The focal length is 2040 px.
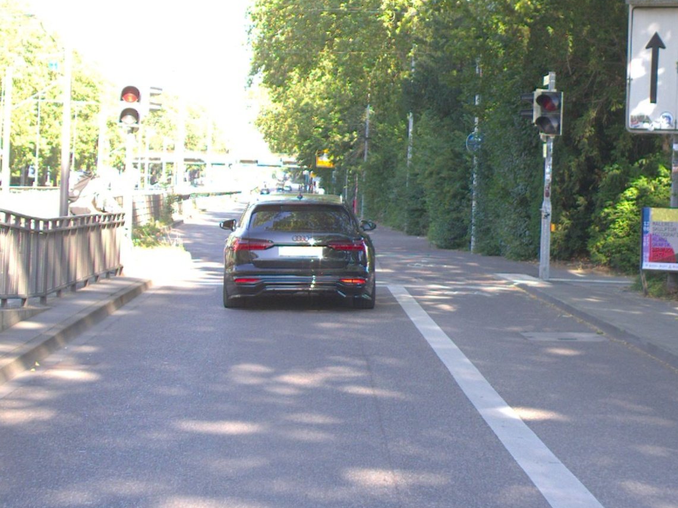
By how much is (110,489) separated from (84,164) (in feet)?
52.1

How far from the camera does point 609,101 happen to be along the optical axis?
4105 centimetres

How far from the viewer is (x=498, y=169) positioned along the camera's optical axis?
5225cm

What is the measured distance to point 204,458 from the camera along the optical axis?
12036 millimetres

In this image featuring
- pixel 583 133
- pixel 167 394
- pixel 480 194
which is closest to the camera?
pixel 167 394

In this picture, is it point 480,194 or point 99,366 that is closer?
point 99,366

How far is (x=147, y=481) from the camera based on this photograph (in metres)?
11.1

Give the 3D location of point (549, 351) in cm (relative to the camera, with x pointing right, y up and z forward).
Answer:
(210, -96, 2039)

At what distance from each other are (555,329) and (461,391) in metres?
7.57

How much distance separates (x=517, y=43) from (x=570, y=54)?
5674 mm

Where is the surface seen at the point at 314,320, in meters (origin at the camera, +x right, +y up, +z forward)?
(-0.30, -0.79, 24.50)

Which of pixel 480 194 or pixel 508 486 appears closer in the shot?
pixel 508 486

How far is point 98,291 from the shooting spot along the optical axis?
27384mm

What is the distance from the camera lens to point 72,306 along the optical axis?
2407 centimetres

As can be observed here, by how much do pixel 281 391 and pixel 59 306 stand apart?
28.0 ft

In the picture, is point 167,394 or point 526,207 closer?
point 167,394

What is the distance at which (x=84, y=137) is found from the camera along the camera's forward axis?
26.2m

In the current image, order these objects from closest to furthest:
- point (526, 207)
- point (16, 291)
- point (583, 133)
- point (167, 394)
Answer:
point (167, 394) → point (16, 291) → point (583, 133) → point (526, 207)

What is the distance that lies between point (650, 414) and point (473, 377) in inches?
112

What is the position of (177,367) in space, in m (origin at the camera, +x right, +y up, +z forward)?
(-1.45, -1.01, 18.34)

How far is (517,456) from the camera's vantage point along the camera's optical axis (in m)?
12.2

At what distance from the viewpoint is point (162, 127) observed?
34.8 metres

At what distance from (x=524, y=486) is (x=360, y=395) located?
15.5 ft
